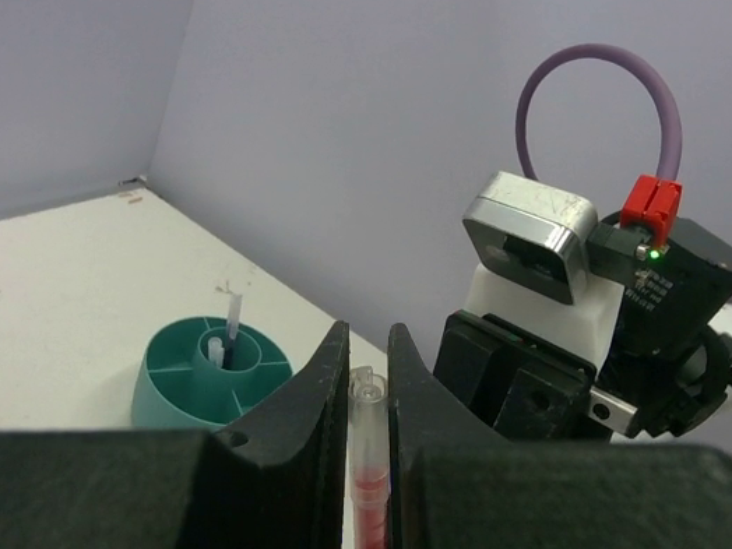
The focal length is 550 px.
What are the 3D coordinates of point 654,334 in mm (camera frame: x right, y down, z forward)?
(131, 27, 239)

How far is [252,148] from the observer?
0.890 metres

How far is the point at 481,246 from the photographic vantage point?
20.0 cm

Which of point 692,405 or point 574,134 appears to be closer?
point 692,405

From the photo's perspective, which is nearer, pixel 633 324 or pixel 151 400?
pixel 633 324

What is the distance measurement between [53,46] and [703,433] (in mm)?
999

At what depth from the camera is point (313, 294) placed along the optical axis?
0.923 metres

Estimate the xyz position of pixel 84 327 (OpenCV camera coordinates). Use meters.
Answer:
(-0.324, 0.061, 0.643)

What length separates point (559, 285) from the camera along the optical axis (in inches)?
7.36

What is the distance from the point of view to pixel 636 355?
0.246m

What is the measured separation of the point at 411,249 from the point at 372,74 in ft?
0.845

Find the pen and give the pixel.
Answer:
(368, 465)

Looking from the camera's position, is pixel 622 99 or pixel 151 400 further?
pixel 622 99

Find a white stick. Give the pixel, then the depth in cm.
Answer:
[233,319], 54.9 cm

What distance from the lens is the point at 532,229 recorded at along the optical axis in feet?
0.571

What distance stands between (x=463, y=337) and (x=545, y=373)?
0.109 ft

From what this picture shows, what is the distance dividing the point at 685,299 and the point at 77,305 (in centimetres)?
65.1

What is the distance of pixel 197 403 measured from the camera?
0.531 meters

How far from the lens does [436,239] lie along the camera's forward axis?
0.803 metres
